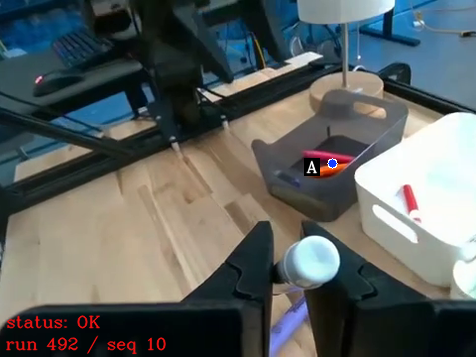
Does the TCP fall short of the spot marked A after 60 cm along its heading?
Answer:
no
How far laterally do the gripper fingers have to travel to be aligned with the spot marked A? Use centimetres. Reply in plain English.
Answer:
Approximately 10 cm right.
